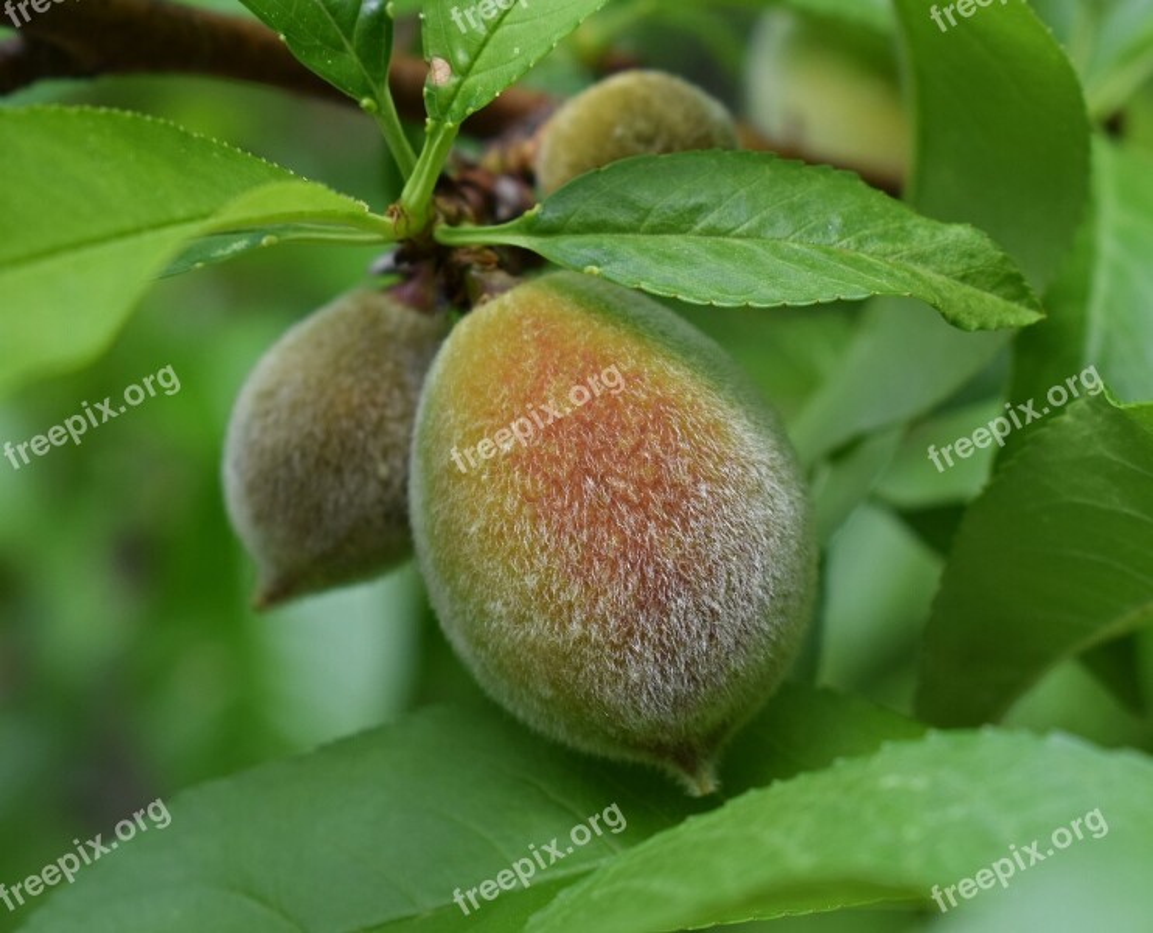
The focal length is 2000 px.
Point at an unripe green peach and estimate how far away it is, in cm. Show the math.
Position in the image: (611, 521)
Opposite edges: (518, 288), (714, 782)
Span in the image = √((714 - 518)² + (782 - 288)²) = 531 px
Physical span ≈ 3.8 cm
Distance = focal length · physical span / span in the image = 2000 · 3.8 / 531 = 14.3 cm
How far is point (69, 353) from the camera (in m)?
0.119
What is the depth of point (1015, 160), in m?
0.173
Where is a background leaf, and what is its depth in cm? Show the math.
Position in the image: (418, 823)
Opposite edges: (27, 929), (909, 723)
Span in the image = √((909 - 27)² + (929 - 723)²) = 906 px
Physical span ≈ 7.3 cm
Distance = focal length · physical span / span in the image = 2000 · 7.3 / 906 = 16.1 cm
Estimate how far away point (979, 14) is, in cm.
16.3
